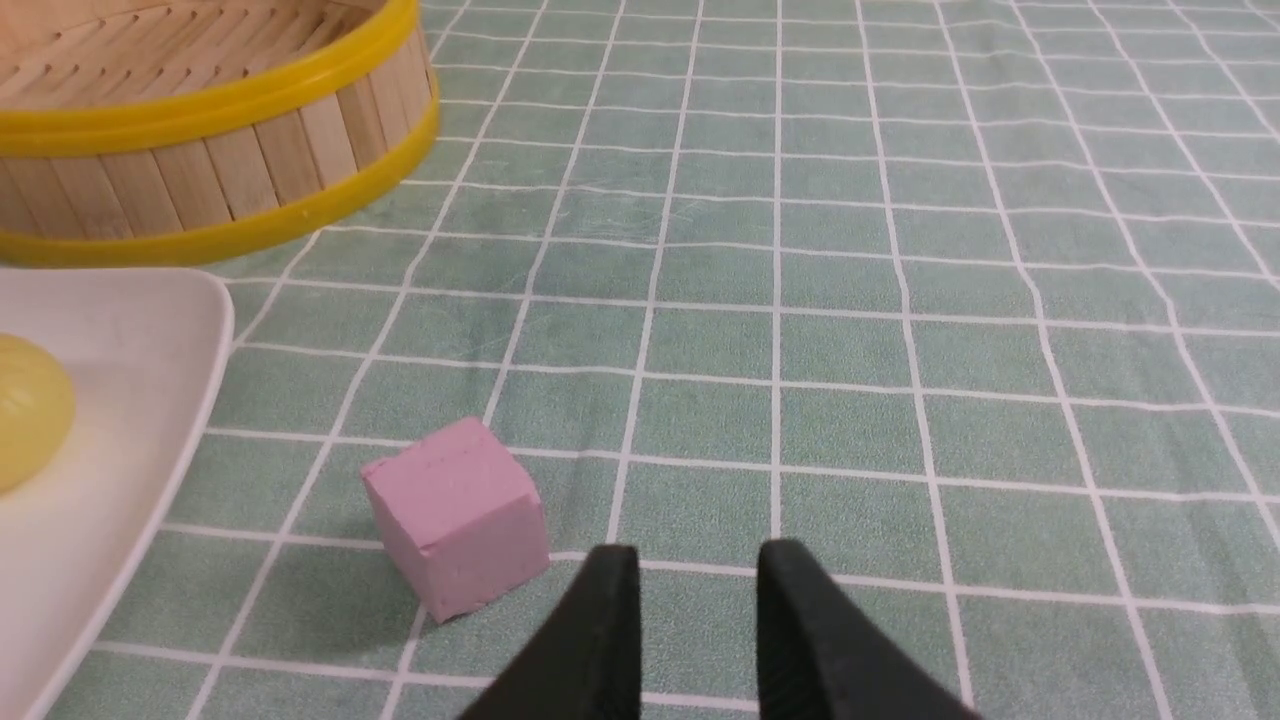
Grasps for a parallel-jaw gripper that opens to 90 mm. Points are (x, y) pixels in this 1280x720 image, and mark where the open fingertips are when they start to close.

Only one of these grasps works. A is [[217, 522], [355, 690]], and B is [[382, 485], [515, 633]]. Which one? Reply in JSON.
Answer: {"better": "B", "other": "misses"}

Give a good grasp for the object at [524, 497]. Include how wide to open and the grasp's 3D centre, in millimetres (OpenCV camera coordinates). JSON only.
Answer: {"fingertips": [[368, 597], [548, 494]], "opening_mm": 58, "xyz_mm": [-56, 48, 260]}

